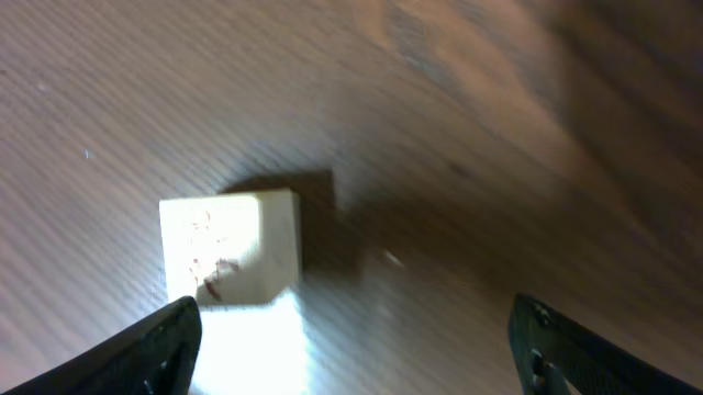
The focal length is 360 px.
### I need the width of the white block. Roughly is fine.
roughly 4 cm

